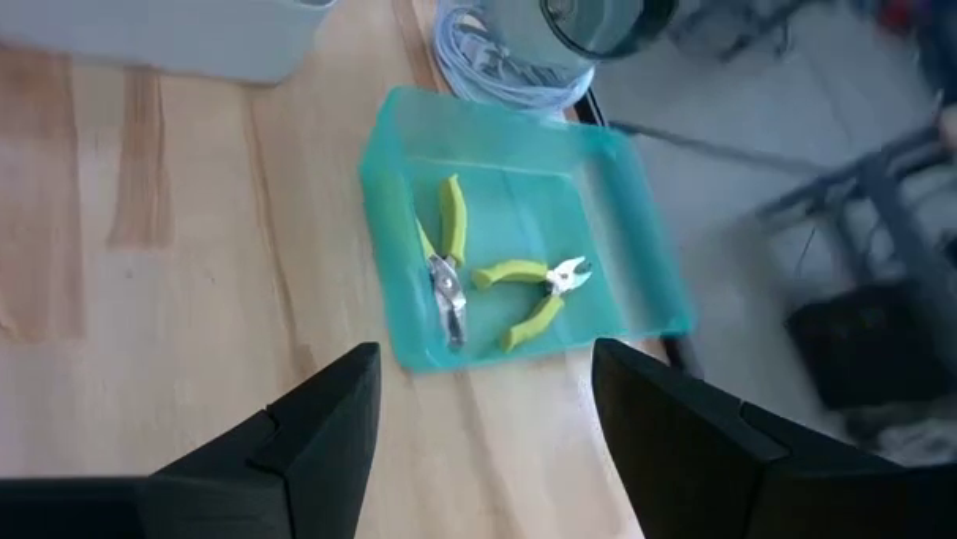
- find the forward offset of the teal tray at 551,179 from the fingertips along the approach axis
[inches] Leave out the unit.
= 15.8
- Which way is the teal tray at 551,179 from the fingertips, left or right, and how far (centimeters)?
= right 8.8
